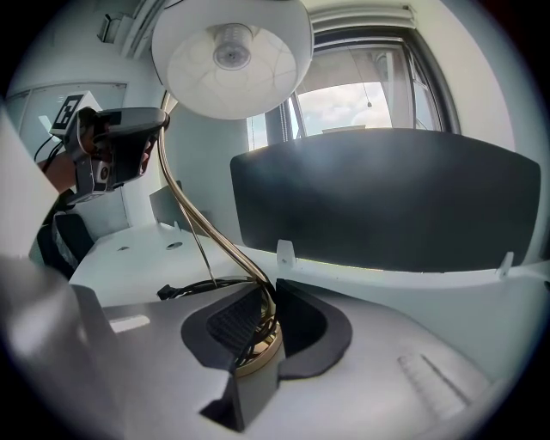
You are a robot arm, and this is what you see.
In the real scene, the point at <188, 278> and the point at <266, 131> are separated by 60.3 cm, point to point.
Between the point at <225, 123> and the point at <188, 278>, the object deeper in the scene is the point at <225, 123>.
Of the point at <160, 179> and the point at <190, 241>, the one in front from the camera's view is the point at <190, 241>.
